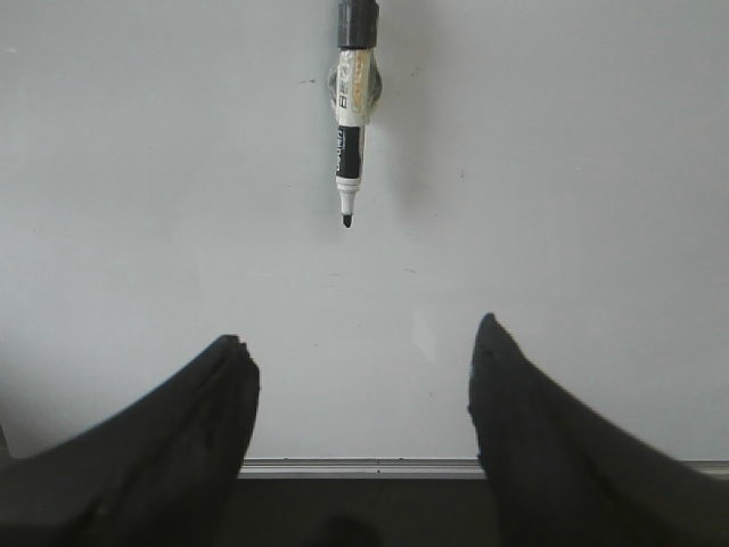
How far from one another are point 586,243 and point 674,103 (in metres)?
0.093

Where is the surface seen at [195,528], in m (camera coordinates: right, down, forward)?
(-0.027, 0.044, 0.089)

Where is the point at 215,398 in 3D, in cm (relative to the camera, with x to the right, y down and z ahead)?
(-2.6, 2.6, 9.7)

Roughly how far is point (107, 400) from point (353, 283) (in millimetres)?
200

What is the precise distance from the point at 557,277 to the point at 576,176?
6.7 centimetres

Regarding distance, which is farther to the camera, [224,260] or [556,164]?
[224,260]

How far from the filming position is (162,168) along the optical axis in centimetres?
33.6

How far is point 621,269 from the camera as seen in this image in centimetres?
35.7

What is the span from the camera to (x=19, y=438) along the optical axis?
419mm

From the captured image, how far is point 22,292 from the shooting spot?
36.9 centimetres

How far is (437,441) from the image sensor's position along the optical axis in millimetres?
413

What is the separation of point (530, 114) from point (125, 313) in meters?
0.286

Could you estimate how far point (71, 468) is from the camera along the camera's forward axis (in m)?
0.070

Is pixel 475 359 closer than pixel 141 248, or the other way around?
pixel 475 359

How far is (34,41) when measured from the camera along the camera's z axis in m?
0.310

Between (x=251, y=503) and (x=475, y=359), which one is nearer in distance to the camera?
(x=475, y=359)

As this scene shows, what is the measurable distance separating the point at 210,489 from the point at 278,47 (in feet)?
0.867

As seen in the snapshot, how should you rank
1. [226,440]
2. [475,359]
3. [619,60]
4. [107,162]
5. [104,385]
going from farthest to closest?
[104,385], [107,162], [619,60], [475,359], [226,440]

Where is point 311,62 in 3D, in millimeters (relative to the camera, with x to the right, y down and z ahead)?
(-30, -104, 312)

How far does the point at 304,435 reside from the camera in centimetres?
41.0

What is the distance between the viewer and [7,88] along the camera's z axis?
0.319 m

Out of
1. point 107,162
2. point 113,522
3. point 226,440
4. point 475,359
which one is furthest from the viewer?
point 107,162

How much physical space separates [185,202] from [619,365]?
307 millimetres
